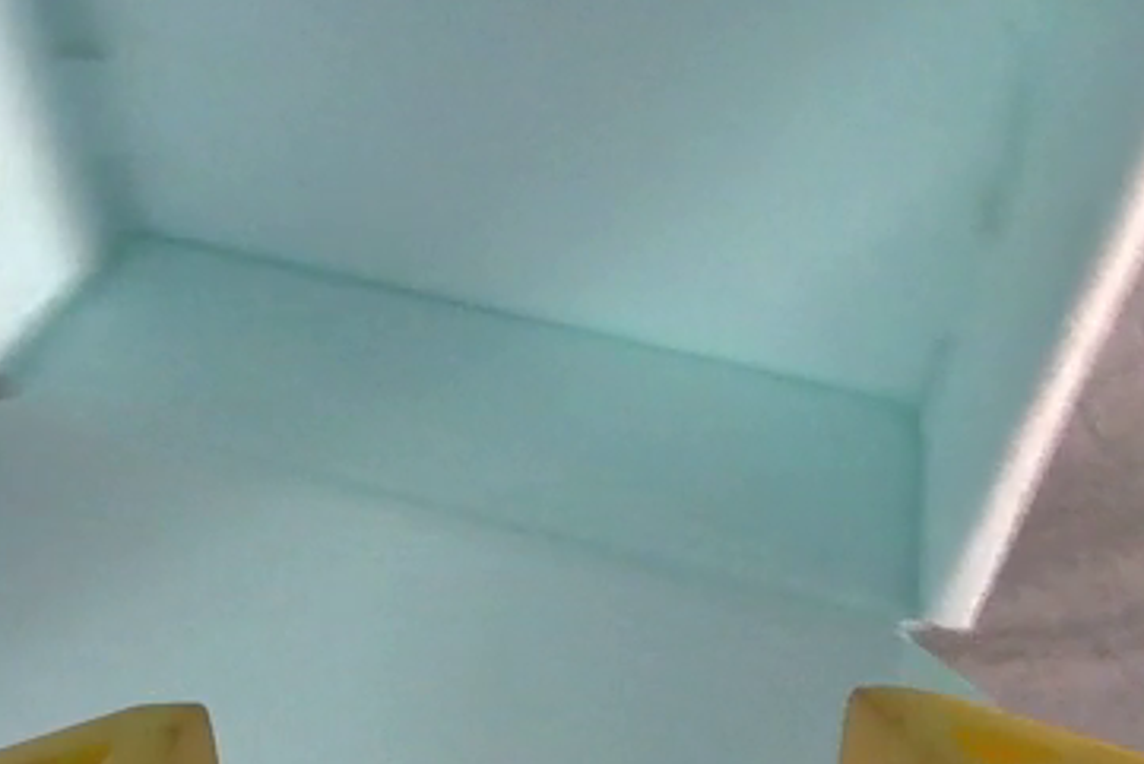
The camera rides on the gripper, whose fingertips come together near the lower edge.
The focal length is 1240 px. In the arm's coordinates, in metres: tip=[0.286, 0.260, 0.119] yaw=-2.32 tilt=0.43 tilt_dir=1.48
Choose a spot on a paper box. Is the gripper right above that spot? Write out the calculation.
Paper box: at (514, 68)
Spot straight below the gripper: (777, 84)
Offset right in the image ≈ -0.037 m
Offset up in the image ≈ -0.003 m
Image right, in the arm's axes = (cos(yaw), sin(yaw)) = (cos(-2.32), sin(-2.32)) = (-0.681, -0.732)
Image up, in the arm's axes = (-sin(yaw), cos(yaw)) = (0.732, -0.681)
Move = offset right × image right + offset up × image up = -0.037 × (-0.681, -0.732) + (-0.003) × (0.732, -0.681) = (0.023, 0.029) m
New position = tip + move = (0.286, 0.260) + (0.023, 0.029) = (0.309, 0.289) m
Distance to move = √(0.023² + 0.029²) = 0.037 m
Lined up (within 0.02 m)? 0.037 ≥ 0.02, so no
